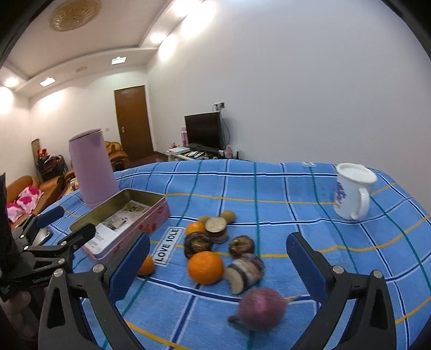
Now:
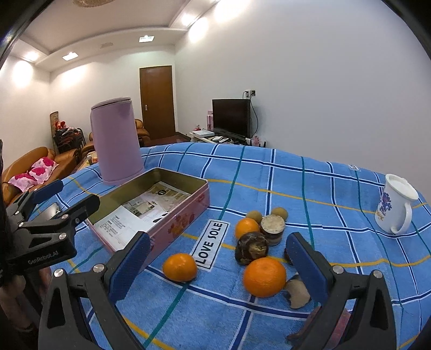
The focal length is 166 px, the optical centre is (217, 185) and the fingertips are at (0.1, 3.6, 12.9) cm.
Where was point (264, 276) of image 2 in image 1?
[201, 265]
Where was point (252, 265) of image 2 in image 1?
[193, 258]
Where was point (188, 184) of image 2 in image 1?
[152, 200]
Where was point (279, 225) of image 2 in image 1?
[220, 224]
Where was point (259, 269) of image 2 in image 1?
[198, 260]
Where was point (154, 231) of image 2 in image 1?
[120, 238]
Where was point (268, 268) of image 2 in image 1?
[205, 259]
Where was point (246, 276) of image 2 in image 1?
[189, 267]
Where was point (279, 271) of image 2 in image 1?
[214, 261]
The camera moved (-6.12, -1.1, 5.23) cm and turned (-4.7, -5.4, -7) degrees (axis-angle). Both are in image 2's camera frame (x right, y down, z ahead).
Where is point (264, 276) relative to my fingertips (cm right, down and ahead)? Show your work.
In image 1: (201, 265)
Lens distortion: too large to triangulate
Estimated depth ≈ 14.6 cm
Right of the camera ≈ 4.8 cm
Down from the camera ≈ 9.3 cm
Offset = (right, down, depth) - fingertips = (4.8, 9.3, 14.6) - (0.1, 3.6, 12.9) = (4.7, 5.7, 1.7) cm
Is that point where the fingertips would close? no
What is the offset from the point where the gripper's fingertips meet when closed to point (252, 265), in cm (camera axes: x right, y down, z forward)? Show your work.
In image 1: (193, 258)
Lens distortion: too large to triangulate
Estimated depth ≈ 16.1 cm
Right of the camera ≈ 3.8 cm
Down from the camera ≈ 8.7 cm
Offset = (right, down, depth) - fingertips = (3.8, 8.7, 16.1) - (0.1, 3.6, 12.9) = (3.7, 5.1, 3.2) cm
Is that point where the fingertips would close? no
